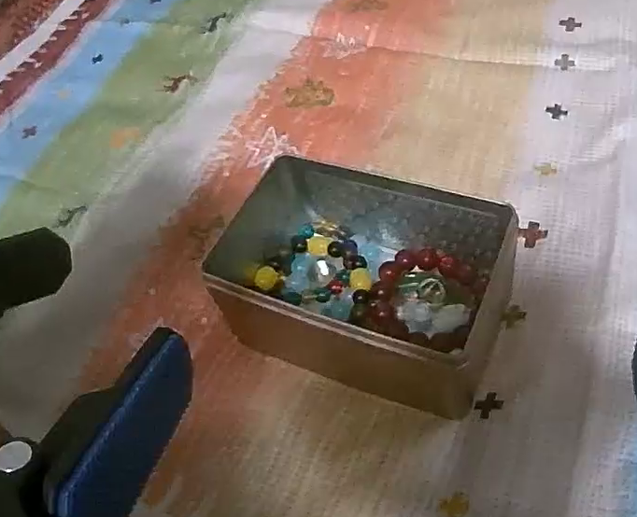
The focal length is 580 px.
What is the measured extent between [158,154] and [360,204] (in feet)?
0.624

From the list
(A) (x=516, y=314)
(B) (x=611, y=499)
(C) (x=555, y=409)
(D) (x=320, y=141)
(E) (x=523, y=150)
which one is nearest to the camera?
(B) (x=611, y=499)

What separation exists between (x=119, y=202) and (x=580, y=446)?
0.342 metres

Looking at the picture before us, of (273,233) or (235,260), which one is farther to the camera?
(273,233)

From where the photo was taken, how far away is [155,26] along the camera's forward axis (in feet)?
1.834

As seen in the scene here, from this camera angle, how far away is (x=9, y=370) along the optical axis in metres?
0.339

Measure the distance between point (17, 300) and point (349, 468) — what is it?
0.188 meters

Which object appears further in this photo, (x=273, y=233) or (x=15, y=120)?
(x=15, y=120)

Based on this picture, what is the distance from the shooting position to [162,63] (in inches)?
20.32

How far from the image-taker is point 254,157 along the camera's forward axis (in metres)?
0.408

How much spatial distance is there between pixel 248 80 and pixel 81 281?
0.216 metres

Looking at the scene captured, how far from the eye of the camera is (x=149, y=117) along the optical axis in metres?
0.469

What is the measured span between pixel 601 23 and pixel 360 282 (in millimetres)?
324

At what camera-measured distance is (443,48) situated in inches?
17.59

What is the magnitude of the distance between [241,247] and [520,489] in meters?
0.190

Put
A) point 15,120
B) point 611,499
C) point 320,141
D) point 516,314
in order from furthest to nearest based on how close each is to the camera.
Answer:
point 15,120 > point 320,141 > point 516,314 > point 611,499

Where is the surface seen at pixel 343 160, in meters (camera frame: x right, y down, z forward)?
(0.017, -0.067, 0.394)

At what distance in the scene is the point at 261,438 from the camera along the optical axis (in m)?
0.289

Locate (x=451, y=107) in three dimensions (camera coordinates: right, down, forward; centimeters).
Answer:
(9.8, -11.1, 40.7)

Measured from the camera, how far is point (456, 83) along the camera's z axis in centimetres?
42.0

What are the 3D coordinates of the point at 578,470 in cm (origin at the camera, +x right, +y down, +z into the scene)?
(11.8, 10.5, 24.0)

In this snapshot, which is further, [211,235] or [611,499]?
[211,235]

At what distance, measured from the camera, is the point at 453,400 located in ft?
0.849
